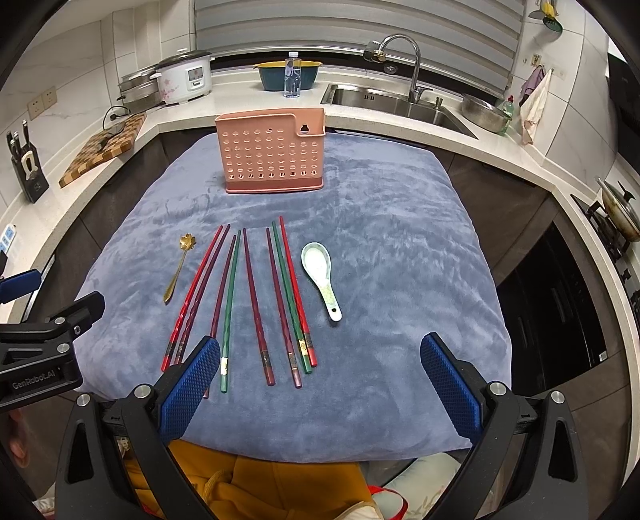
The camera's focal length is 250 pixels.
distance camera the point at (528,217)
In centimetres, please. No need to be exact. 79
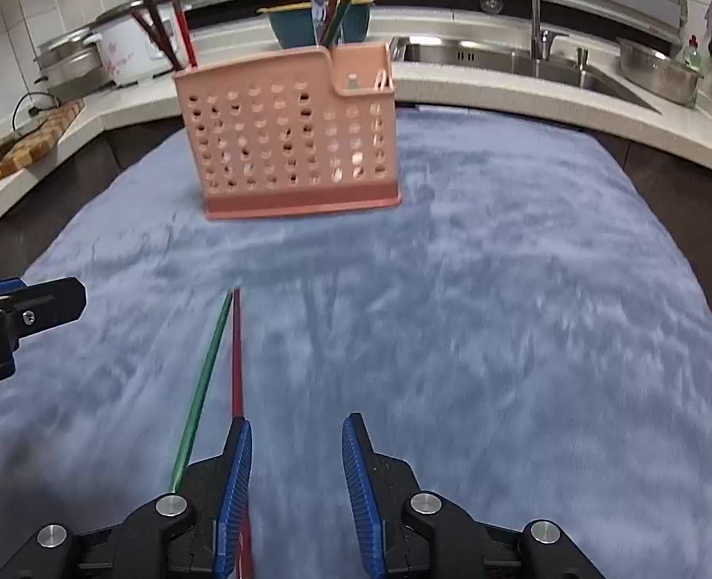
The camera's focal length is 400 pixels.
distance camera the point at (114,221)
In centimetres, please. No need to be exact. 39
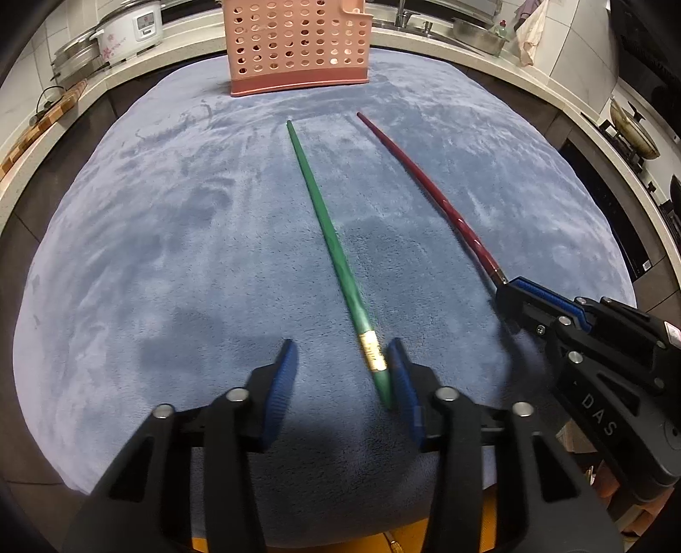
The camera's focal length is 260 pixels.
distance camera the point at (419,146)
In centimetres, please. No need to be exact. 21
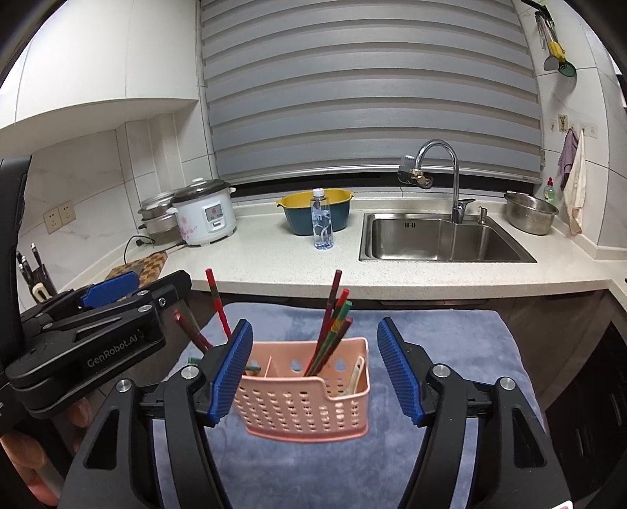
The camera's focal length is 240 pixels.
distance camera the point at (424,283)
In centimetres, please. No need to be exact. 52
